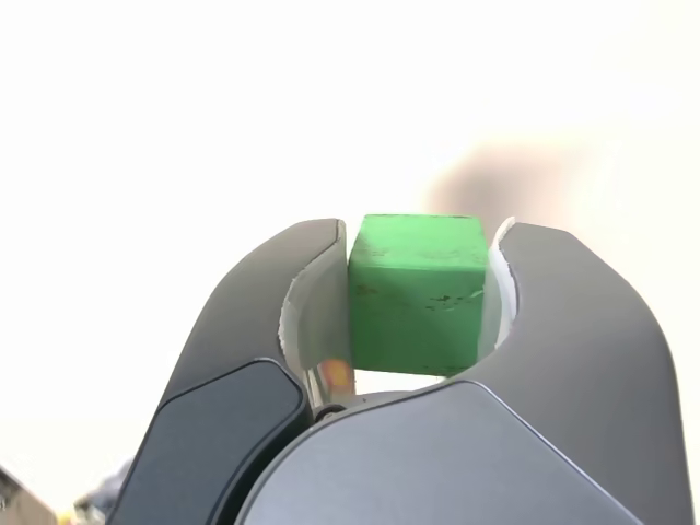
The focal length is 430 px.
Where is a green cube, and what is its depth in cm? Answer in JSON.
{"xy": [416, 293], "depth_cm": 11.4}
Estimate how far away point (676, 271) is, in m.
0.267
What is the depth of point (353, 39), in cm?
23.5
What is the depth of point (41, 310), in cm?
35.0
